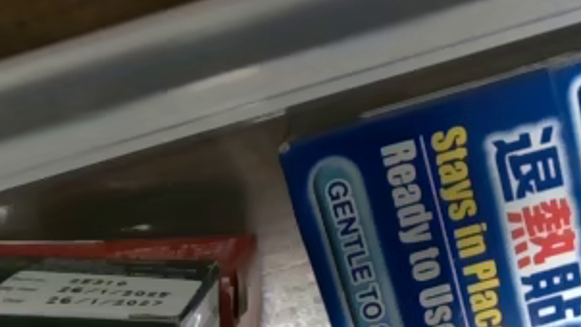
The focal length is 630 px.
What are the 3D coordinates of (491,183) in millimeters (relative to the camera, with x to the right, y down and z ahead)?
(33, 3, 99)

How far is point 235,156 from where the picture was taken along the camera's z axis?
133 mm

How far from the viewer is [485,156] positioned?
0.099m

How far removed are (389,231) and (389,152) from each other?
0.013 metres

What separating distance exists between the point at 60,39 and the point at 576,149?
0.335 ft

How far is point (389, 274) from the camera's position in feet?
0.335

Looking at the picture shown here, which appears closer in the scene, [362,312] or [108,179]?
[362,312]

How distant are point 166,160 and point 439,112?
0.061 metres

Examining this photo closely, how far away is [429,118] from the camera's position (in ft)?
0.323

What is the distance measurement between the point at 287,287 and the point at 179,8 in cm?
6.2

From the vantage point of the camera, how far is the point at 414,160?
0.326 feet

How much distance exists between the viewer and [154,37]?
132 millimetres

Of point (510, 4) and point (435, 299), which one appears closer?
point (435, 299)

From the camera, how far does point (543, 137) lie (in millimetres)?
98

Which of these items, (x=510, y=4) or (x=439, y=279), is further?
(x=510, y=4)

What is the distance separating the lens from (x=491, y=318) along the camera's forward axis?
0.336 feet

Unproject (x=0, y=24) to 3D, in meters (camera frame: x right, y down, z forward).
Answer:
(-0.058, -0.028, 0.135)

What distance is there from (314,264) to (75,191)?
5.9cm

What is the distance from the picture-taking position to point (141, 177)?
0.135 meters

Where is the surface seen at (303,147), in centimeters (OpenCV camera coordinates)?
(0.2, -0.2, 10.0)

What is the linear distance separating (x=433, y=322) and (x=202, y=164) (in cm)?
5.8
